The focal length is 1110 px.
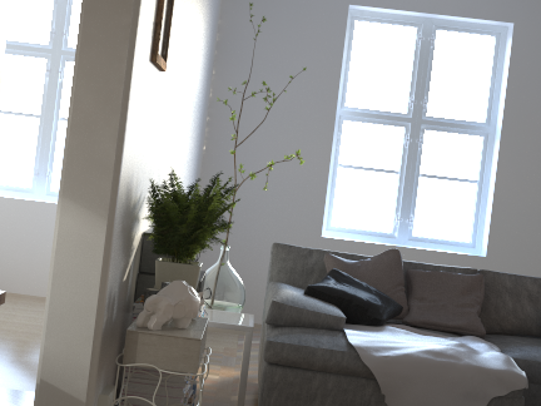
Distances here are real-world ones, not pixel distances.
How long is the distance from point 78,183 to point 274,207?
492 cm

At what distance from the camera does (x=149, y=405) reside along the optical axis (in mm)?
3936

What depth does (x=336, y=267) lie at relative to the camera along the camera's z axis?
18.8 feet

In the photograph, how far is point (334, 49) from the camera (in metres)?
8.14

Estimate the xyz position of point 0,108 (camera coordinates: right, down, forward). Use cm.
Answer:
(-206, -72, 838)

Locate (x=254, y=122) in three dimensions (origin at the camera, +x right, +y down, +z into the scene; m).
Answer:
(-0.12, -0.59, 8.14)

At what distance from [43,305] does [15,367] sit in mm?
2299

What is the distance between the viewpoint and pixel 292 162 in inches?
321

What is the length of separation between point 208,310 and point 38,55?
366 cm

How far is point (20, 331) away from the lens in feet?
21.5

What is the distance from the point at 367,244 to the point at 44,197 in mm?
2451

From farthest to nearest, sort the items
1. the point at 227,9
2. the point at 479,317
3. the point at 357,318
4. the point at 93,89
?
the point at 227,9
the point at 479,317
the point at 357,318
the point at 93,89

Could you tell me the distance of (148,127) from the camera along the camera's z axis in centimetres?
406

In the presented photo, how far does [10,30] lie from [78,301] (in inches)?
216

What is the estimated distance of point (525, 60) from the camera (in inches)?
321

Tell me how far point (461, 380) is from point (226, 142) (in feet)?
12.8

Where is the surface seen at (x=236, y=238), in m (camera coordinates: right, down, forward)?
(-0.26, 0.26, 8.16)

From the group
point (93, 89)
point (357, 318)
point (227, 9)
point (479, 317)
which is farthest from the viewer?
point (227, 9)

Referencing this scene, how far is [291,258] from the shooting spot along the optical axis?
5879 mm

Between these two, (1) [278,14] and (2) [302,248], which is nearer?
(2) [302,248]

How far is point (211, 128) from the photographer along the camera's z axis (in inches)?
321

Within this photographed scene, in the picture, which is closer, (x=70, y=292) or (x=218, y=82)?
(x=70, y=292)

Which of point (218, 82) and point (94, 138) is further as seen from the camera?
point (218, 82)
